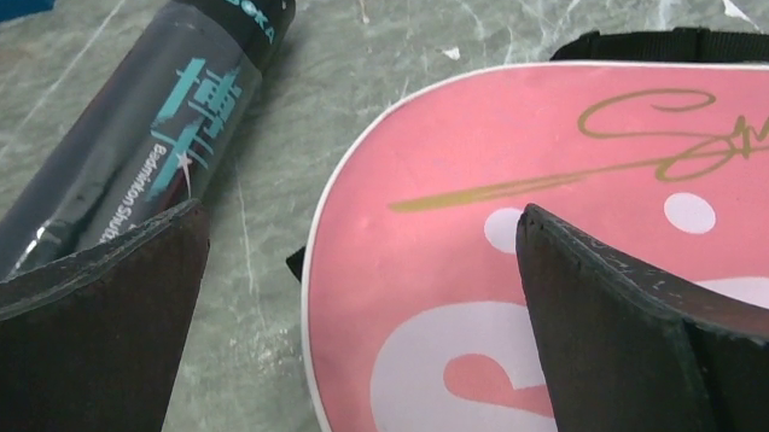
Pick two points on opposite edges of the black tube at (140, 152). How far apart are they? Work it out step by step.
True size ~ 6.5 cm
Endpoints: (84, 111), (199, 197)
Size in the image = sqrt((199 - 84)**2 + (197 - 111)**2) = 144 px
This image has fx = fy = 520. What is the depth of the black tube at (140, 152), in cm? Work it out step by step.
Distance from the camera = focal length * true size / size in the image = 520 * 6.5 / 144 = 23.5 cm
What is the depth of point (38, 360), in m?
0.075
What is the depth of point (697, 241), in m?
0.198
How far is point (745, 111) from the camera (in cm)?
23.6
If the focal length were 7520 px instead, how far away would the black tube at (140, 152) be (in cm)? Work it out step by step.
Distance from the camera = focal length * true size / size in the image = 7520 * 6.5 / 144 = 339.4 cm
